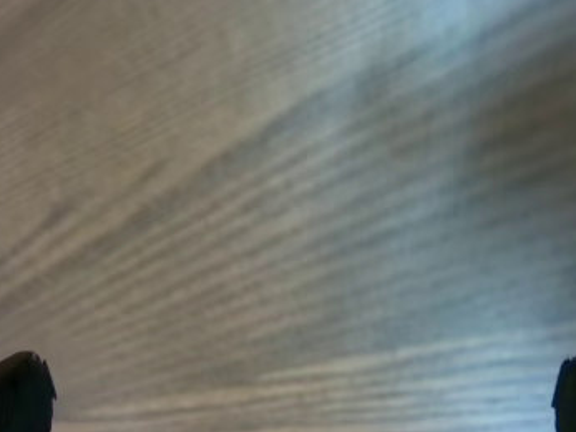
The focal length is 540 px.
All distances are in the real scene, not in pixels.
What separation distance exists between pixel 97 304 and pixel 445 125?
0.213 m

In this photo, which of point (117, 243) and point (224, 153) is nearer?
point (224, 153)

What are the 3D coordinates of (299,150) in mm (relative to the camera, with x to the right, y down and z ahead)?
(5, -28, 231)

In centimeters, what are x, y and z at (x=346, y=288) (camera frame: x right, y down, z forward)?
(2.6, 3.2, 24.4)

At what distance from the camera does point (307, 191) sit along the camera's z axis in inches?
9.28

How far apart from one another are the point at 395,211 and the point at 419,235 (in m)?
0.014

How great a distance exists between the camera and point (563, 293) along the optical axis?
0.684 feet

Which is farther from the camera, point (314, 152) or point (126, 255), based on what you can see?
point (126, 255)

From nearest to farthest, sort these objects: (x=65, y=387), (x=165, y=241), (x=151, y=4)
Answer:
(x=151, y=4) → (x=165, y=241) → (x=65, y=387)

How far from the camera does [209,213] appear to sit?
0.847 ft

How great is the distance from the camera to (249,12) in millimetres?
219

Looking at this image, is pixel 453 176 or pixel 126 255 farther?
pixel 126 255

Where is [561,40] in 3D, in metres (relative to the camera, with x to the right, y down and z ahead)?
(0.095, -0.061, 0.181)

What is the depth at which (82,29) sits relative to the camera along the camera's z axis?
25.2cm

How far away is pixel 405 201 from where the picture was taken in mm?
221

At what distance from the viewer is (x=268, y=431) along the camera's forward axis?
288 millimetres

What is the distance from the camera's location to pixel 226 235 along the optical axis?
259 mm

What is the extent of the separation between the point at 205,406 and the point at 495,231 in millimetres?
182

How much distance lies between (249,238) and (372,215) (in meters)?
0.061

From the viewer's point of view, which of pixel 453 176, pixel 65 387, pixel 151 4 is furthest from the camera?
pixel 65 387

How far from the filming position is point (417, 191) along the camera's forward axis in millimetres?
217

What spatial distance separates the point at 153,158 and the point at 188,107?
34 mm

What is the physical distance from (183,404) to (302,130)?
0.567 ft
